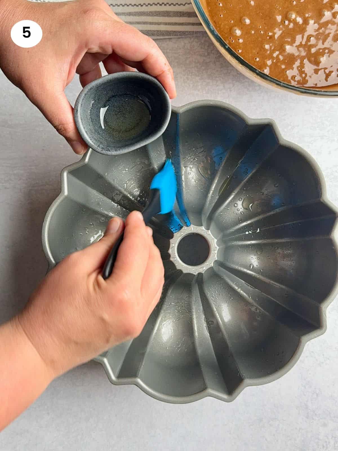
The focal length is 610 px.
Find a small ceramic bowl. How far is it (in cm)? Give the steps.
Location: (121, 112)
Edges: (76, 125), (168, 98)
Size in pixels = sqrt((168 - 76)**2 + (125 - 98)**2) = 96 px
Real size ~ 7.2 cm
Depth = focal length * real size / size in pixels = 610 * 7.2 / 96 = 45.8 cm
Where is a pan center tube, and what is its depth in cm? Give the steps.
Location: (193, 249)
Edges: (186, 272), (200, 226)
Size in pixels = sqrt((200 - 186)**2 + (272 - 226)**2) = 48 px
Real size ~ 4.3 cm
Depth = focal length * real size / size in pixels = 610 * 4.3 / 48 = 54.6 cm
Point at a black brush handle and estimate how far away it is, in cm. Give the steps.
Location: (146, 217)
Edges: (102, 276), (159, 190)
Size in pixels = sqrt((159 - 102)**2 + (276 - 190)**2) = 103 px
Real size ~ 8.3 cm
Depth = focal length * real size / size in pixels = 610 * 8.3 / 103 = 49.2 cm
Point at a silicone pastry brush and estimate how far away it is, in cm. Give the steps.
Location: (153, 207)
Edges: (103, 278), (174, 172)
Size in pixels = sqrt((174 - 103)**2 + (278 - 172)**2) = 128 px
Real size ~ 10.5 cm
Depth = focal length * real size / size in pixels = 610 * 10.5 / 128 = 50.0 cm
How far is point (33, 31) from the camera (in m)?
0.446
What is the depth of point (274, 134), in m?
0.472
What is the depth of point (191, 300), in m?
0.535
